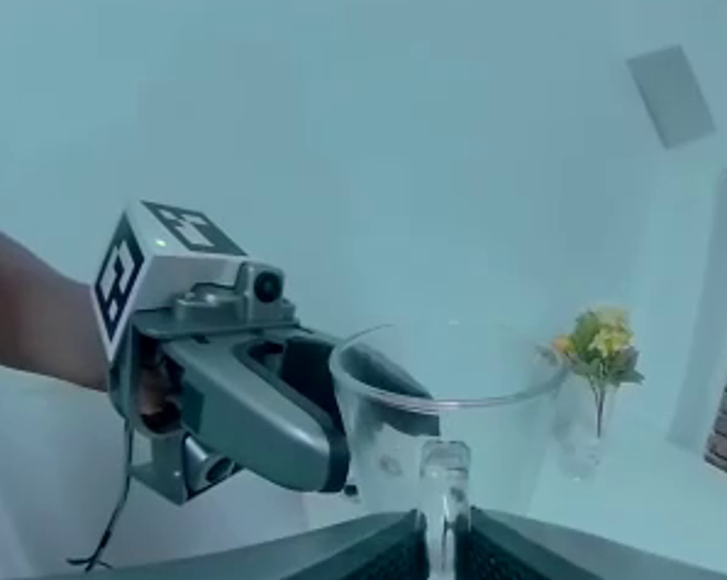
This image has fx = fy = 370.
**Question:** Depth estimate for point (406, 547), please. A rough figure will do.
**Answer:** It's about 9cm away.

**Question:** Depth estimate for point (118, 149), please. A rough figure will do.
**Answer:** It's about 48cm away.

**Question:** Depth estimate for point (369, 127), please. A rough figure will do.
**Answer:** It's about 55cm away.

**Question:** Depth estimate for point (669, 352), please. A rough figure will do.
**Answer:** It's about 64cm away.

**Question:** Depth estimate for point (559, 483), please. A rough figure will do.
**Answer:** It's about 52cm away.

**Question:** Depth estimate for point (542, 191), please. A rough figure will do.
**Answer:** It's about 63cm away.

